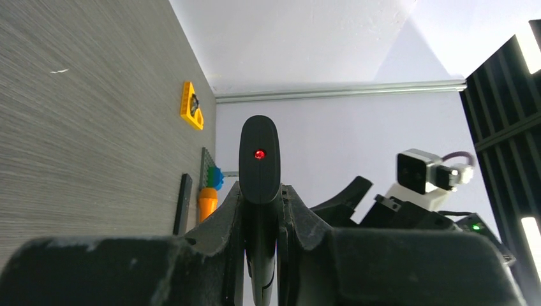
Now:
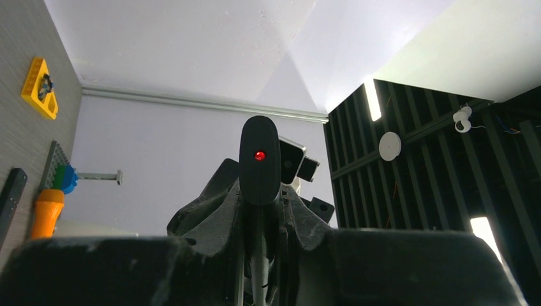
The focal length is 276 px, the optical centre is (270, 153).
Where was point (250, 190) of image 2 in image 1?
on the gripper
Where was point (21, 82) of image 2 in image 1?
[179, 104]
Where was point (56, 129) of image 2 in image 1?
[203, 137]
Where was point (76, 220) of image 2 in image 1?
hidden
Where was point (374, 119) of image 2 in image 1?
[532, 72]
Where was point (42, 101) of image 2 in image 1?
[193, 116]
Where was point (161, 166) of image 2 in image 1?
[286, 159]
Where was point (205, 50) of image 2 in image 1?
[316, 39]
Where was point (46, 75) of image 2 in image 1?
[193, 95]
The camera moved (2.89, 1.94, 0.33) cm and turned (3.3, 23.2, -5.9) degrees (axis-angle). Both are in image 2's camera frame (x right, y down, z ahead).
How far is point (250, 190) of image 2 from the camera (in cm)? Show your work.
In image 1: it moves with the camera, so can't triangulate
Depth by eye ~ 9.3 cm
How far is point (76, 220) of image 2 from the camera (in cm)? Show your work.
In image 1: hidden, so can't triangulate
Depth by eye ~ 77.9 cm
